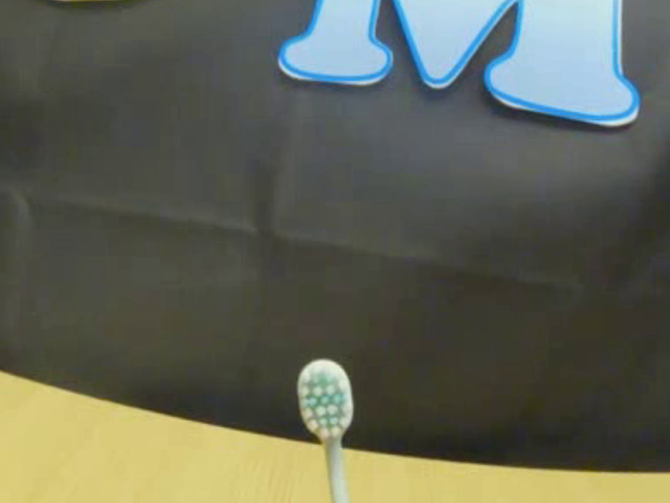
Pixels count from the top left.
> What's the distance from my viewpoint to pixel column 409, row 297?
In camera coordinates, pixel column 409, row 297 has a depth of 63.1 cm.
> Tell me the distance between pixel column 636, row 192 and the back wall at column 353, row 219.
Pixel column 636, row 192 and the back wall at column 353, row 219 are 35.1 cm apart.
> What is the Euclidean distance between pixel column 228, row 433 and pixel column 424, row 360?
The estimated distance from pixel column 424, row 360 to pixel column 228, row 433 is 25.5 cm.
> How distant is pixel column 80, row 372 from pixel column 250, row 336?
The vector from pixel column 250, row 336 to pixel column 80, row 372 has a length of 25.0 cm.
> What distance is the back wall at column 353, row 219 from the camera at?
The range from the camera to the back wall at column 353, row 219 is 62.8 cm.
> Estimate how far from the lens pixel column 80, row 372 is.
In this image, the depth of pixel column 80, row 372 is roughly 66.0 cm.
